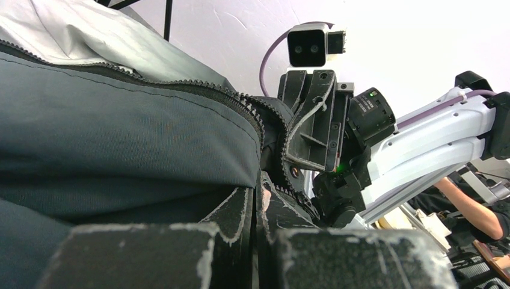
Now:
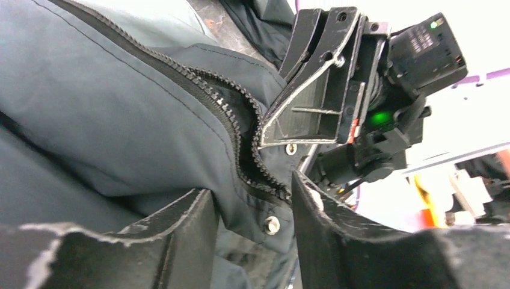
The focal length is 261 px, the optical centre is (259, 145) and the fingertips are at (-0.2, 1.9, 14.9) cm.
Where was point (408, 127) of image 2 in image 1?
[361, 172]
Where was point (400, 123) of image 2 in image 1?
[355, 169]
